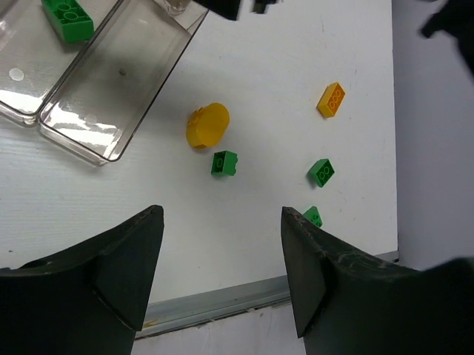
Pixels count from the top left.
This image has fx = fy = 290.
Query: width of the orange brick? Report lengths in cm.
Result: Approx. 4.1 cm.
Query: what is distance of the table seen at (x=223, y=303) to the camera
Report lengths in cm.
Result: Approx. 42.3 cm.
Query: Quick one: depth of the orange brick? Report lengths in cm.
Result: Approx. 54.7 cm.
